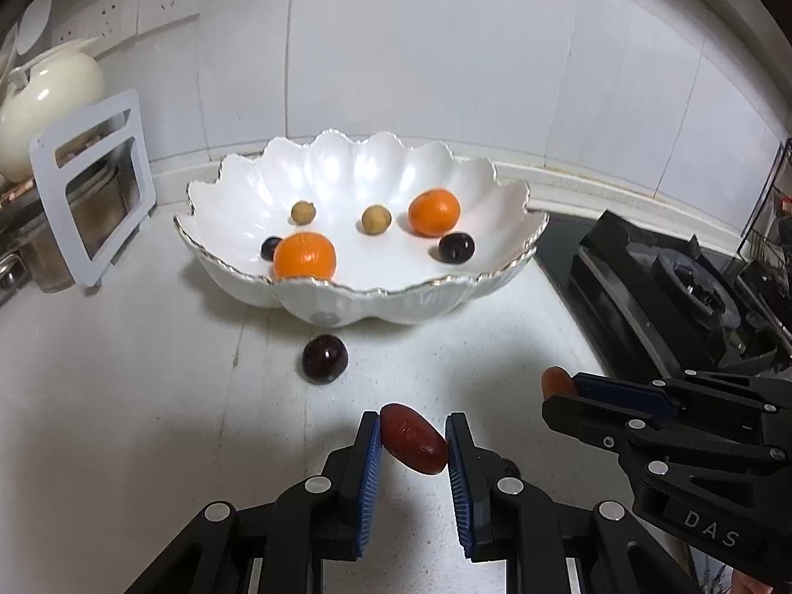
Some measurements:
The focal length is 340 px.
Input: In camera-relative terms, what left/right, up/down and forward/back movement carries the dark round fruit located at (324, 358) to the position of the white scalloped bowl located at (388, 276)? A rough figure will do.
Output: Right 3 cm, up 6 cm and forward 7 cm.
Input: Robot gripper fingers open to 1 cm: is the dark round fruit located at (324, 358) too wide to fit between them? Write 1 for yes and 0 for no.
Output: 1
